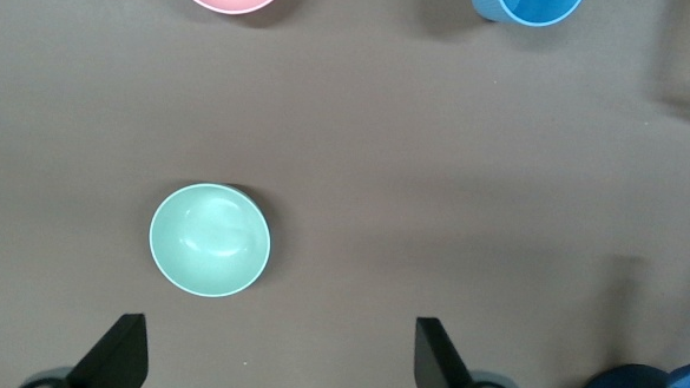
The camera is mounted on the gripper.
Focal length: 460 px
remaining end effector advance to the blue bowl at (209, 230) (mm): 392
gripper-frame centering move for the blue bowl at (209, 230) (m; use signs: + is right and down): -0.12, 0.07
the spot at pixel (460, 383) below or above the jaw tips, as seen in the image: below
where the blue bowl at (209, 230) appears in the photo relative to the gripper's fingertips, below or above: above
